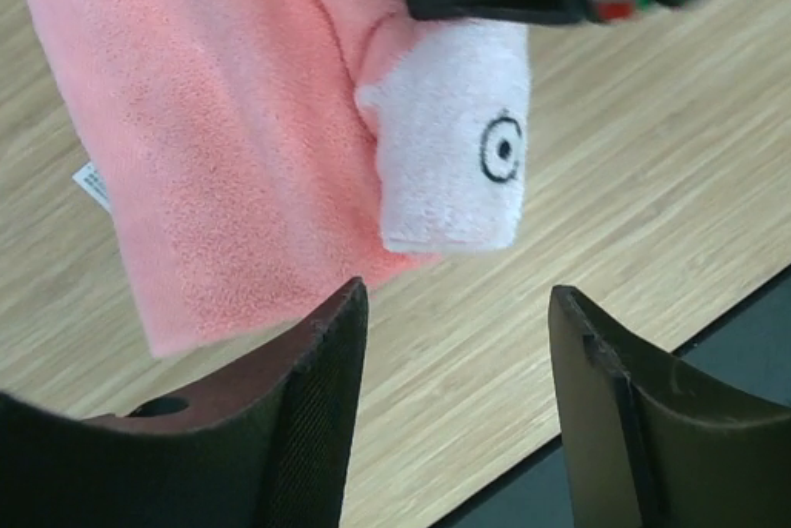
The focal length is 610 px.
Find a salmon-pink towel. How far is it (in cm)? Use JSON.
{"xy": [293, 140], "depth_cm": 20.8}
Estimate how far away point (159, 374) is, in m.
0.222
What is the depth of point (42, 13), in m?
0.183
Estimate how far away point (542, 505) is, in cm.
27.6
